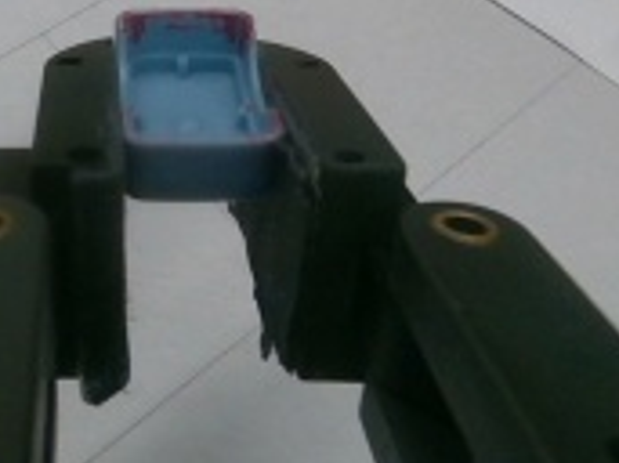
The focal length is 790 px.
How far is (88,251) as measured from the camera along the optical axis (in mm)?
81

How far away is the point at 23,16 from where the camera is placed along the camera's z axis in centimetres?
19.0

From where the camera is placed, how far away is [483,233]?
85mm

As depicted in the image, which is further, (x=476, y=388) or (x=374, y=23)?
(x=374, y=23)

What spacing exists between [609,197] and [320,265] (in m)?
0.120

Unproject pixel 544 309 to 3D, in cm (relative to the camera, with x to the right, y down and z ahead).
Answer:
(1.9, 0.6, 7.3)

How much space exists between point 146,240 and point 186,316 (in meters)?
0.019

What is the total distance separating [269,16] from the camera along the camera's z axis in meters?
0.203

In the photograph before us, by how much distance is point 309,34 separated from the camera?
0.661 feet

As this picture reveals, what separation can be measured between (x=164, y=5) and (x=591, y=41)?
0.107m

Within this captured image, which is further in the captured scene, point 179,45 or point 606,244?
point 606,244

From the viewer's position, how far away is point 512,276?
3.03 inches

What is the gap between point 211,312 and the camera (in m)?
0.158

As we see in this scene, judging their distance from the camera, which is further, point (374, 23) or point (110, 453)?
point (374, 23)

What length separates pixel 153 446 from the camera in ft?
0.467

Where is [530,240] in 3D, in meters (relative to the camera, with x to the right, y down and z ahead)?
(0.021, 0.001, 0.083)

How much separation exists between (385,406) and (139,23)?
2.24 inches
